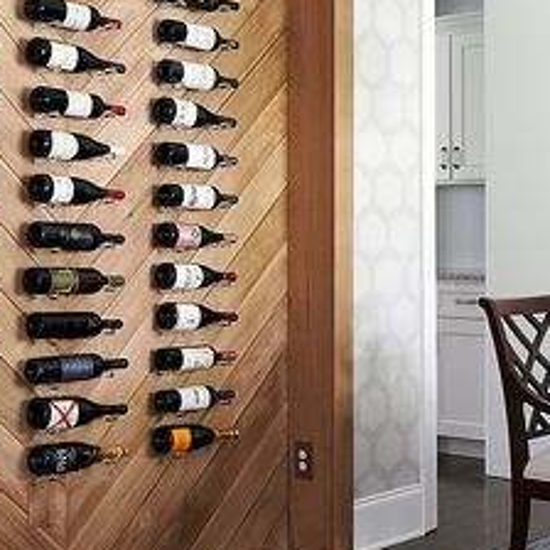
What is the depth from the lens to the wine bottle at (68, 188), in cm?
363.2
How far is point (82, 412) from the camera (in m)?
3.672
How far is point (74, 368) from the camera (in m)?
3.676
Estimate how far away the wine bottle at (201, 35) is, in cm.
396.9
